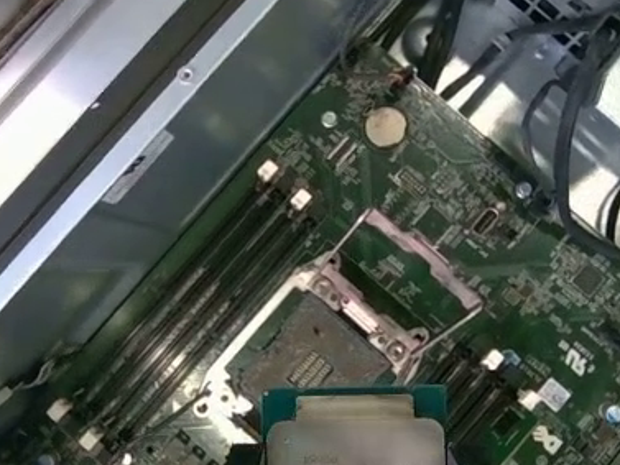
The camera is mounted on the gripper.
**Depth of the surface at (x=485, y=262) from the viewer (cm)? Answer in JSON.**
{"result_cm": 31.4}

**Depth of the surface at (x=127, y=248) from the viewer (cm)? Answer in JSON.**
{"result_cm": 27.2}

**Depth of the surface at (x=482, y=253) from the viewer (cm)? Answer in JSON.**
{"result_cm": 31.5}

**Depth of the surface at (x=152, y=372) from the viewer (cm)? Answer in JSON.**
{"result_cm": 31.5}

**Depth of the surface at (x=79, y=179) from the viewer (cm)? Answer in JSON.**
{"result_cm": 17.2}

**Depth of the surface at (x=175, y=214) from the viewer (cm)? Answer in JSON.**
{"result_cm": 29.3}

